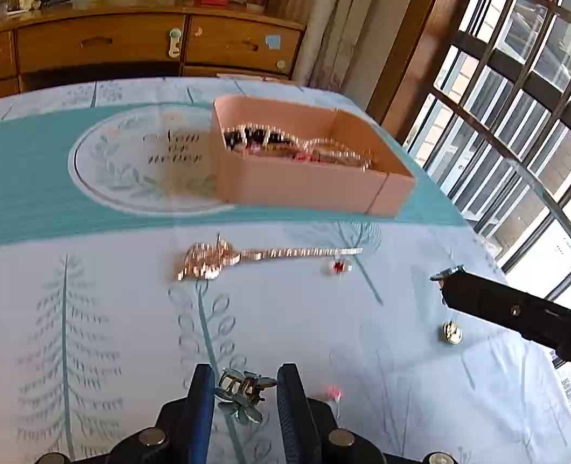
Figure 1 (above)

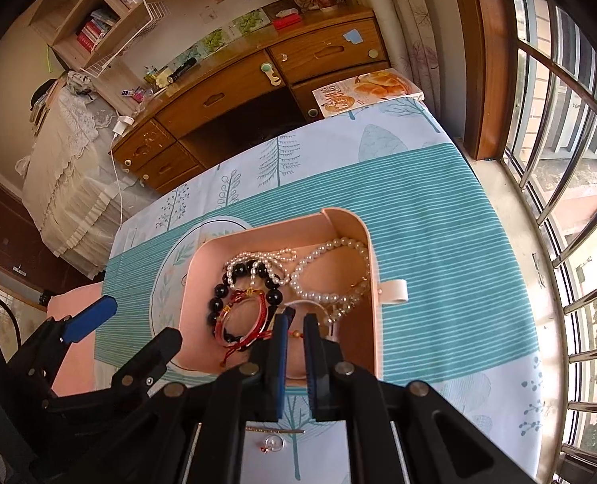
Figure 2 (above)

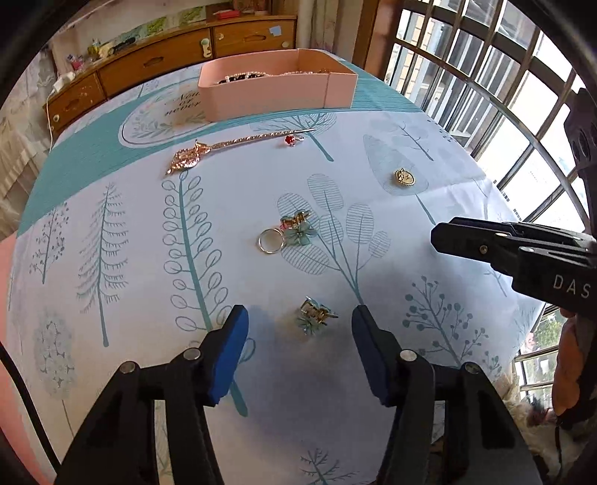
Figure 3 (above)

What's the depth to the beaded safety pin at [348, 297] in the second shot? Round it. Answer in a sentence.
Along the camera's viewing axis, the beaded safety pin at [348, 297] in the second shot is 18 cm out.

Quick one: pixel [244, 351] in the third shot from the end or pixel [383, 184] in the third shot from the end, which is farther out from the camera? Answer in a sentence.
As for pixel [383, 184] in the third shot from the end and pixel [244, 351] in the third shot from the end, the farther away is pixel [383, 184] in the third shot from the end.

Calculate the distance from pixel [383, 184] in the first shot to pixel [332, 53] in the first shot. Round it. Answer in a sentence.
A straight line from pixel [383, 184] in the first shot to pixel [332, 53] in the first shot would be 84 cm long.

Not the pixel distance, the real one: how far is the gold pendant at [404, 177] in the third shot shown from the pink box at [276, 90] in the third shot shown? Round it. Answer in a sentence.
A straight line from the gold pendant at [404, 177] in the third shot shown to the pink box at [276, 90] in the third shot shown would be 16 cm long.

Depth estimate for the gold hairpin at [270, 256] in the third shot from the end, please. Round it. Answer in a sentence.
The gold hairpin at [270, 256] in the third shot from the end is at a depth of 24 cm.

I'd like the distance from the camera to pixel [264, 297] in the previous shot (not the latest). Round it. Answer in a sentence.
The camera's distance to pixel [264, 297] in the previous shot (not the latest) comes out to 23 cm.

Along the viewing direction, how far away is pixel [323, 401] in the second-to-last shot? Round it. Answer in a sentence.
In camera coordinates, pixel [323, 401] in the second-to-last shot has a depth of 6 cm.

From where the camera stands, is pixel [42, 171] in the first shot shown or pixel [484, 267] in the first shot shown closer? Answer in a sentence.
Between pixel [42, 171] in the first shot shown and pixel [484, 267] in the first shot shown, the one closer to the camera is pixel [42, 171] in the first shot shown.

